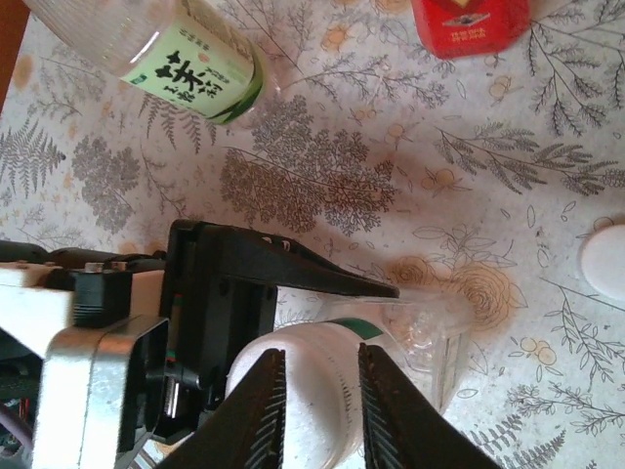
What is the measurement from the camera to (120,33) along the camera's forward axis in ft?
0.635

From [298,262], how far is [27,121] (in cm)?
51.5

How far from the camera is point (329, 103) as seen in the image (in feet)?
0.937

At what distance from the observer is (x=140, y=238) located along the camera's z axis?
0.372 metres

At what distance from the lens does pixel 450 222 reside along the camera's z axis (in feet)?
0.786

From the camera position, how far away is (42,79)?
1.568ft

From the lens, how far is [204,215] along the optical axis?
335 mm

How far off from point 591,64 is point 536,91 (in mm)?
28

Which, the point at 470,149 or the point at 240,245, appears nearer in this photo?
the point at 240,245

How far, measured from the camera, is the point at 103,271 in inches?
4.64

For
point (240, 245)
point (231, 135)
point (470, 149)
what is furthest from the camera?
point (231, 135)

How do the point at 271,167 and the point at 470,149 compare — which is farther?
the point at 271,167

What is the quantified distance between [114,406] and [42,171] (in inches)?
18.62

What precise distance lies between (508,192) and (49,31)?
569 mm

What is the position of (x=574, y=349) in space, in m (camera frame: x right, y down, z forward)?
(0.142, 0.061, 0.205)

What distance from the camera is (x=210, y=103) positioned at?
0.853ft

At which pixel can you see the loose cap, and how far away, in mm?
(604,256), 193 mm

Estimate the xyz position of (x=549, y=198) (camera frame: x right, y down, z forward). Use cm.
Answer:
(13.4, -2.2, 21.5)
